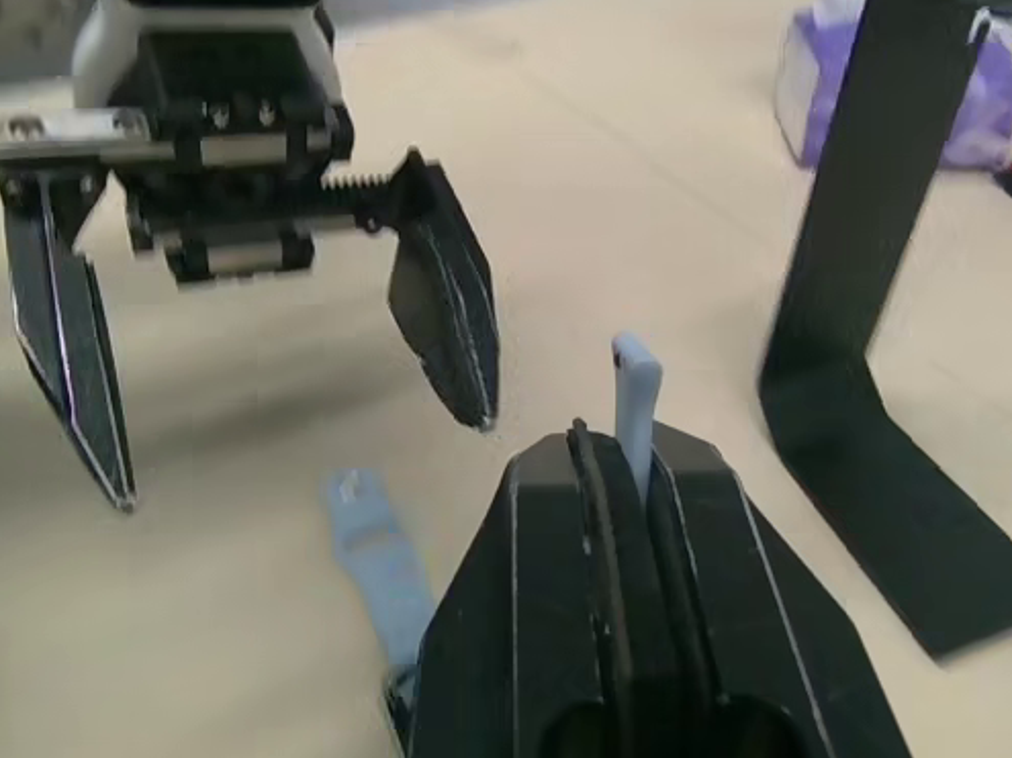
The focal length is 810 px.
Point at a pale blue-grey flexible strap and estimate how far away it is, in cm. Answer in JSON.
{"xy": [371, 544], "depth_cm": 26.0}
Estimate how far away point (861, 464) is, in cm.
29.2
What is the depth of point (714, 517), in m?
0.07
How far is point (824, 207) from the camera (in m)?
0.25
